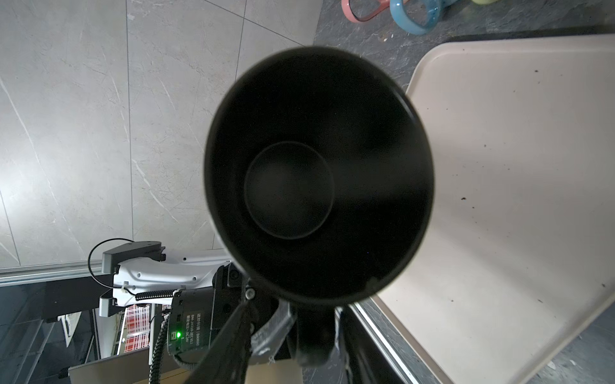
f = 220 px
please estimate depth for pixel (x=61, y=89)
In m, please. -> 0.483 metres
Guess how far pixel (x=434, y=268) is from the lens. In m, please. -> 0.306 metres
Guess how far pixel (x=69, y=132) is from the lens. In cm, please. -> 51.8 centimetres
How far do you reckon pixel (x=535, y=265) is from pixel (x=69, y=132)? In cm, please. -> 86.7 centimetres
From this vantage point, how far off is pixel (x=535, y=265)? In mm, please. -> 223 millimetres
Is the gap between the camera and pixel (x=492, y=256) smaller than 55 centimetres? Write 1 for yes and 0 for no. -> 1
